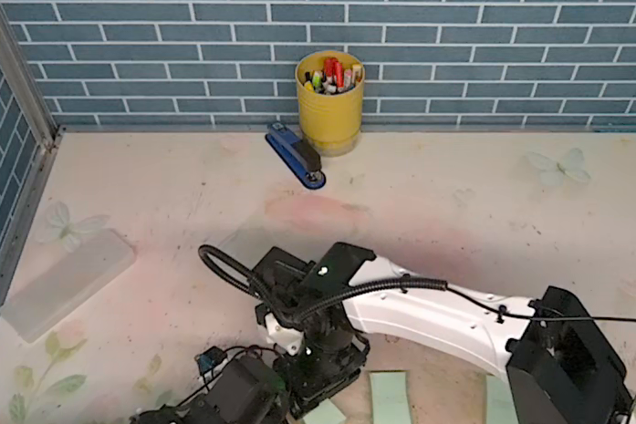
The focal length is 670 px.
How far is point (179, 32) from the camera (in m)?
1.109
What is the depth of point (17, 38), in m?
1.108
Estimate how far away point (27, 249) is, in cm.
107.3
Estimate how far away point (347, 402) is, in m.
0.905
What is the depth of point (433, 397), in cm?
91.9
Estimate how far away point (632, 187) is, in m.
1.165
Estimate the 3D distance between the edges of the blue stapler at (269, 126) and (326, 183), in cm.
15.0
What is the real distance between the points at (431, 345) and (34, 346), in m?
0.634
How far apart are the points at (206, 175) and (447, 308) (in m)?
0.672
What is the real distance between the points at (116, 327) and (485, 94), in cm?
73.7
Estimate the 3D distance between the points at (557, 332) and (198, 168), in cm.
76.5
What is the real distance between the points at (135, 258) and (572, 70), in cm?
80.5
